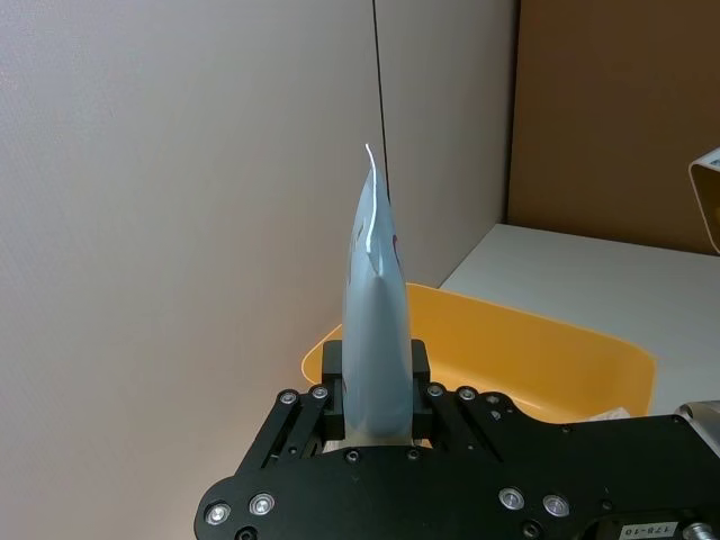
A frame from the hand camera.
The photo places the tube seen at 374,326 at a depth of thirteen centimetres.
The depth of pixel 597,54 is seventy-four centimetres.
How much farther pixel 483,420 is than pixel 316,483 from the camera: two centimetres.
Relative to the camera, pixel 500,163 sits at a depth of ninety centimetres.
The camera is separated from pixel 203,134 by thirty-three centimetres.
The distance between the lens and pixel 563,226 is ninety-one centimetres.
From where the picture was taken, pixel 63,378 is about twenty-eight centimetres away.
